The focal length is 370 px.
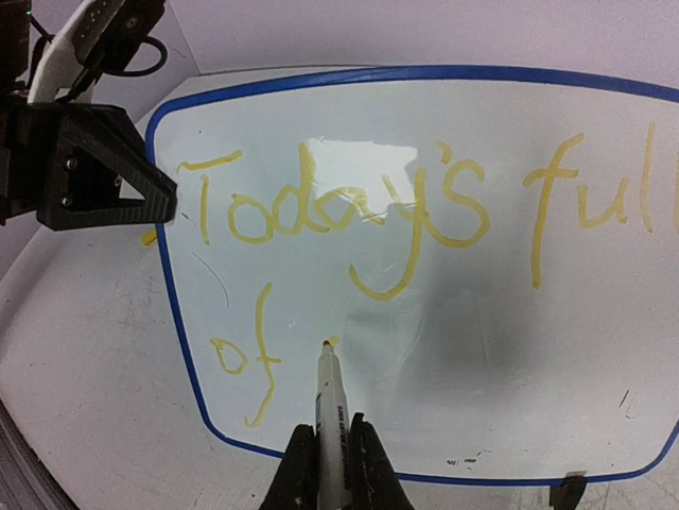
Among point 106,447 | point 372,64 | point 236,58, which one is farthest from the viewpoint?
point 236,58

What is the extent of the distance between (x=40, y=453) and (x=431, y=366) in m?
0.392

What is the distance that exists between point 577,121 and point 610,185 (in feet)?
0.092

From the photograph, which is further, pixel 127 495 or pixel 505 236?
pixel 127 495

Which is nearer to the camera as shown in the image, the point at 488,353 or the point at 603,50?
the point at 488,353

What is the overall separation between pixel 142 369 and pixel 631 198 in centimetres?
37.2

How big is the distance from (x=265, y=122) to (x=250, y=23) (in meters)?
0.655

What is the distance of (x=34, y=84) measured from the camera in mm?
139

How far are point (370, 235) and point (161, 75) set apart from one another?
811mm

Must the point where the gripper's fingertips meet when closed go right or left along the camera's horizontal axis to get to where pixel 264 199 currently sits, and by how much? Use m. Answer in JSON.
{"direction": "left", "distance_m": 0.031}

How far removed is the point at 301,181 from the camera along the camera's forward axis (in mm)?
148

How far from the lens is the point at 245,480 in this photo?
22.4 cm

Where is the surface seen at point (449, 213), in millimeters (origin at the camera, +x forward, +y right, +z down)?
(135, 45, -17)

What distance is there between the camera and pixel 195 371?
0.670 ft

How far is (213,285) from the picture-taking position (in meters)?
0.179

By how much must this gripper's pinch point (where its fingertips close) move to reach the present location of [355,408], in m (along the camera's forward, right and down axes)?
(0.083, 0.010, 0.027)

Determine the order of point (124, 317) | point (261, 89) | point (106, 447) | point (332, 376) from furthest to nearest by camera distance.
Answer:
1. point (124, 317)
2. point (106, 447)
3. point (261, 89)
4. point (332, 376)

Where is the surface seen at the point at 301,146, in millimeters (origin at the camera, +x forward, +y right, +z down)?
(144, -12, -44)

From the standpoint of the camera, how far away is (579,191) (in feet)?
0.383

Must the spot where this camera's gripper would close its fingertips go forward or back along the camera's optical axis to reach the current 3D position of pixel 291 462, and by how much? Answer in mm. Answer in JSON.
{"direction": "back", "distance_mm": 22}

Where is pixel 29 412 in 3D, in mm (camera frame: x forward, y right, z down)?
(288, -342, 177)

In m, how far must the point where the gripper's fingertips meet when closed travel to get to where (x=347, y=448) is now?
0.013

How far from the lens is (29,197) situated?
0.503 feet

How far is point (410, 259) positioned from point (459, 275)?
0.071 ft

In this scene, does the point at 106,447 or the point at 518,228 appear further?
the point at 106,447

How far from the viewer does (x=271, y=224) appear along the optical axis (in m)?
0.159

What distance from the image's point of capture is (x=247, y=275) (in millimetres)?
170
